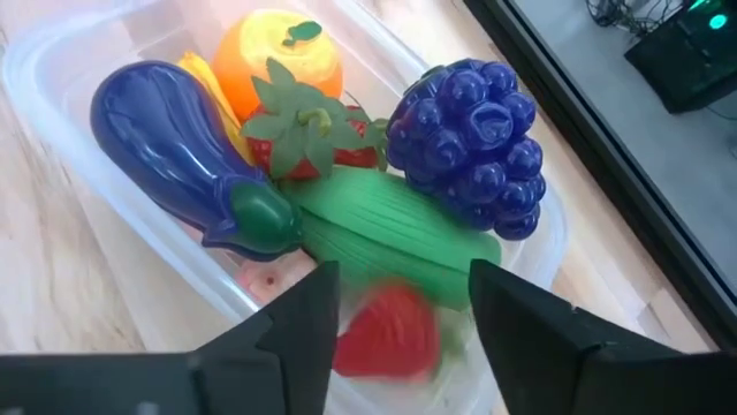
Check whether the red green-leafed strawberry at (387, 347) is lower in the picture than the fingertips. Yes
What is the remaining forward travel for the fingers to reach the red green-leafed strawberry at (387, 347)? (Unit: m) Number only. 0.006
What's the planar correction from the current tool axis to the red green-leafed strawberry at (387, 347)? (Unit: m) left: 0.004, down: 0.032
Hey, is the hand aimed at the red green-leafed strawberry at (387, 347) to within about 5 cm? Yes
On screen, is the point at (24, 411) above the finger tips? No
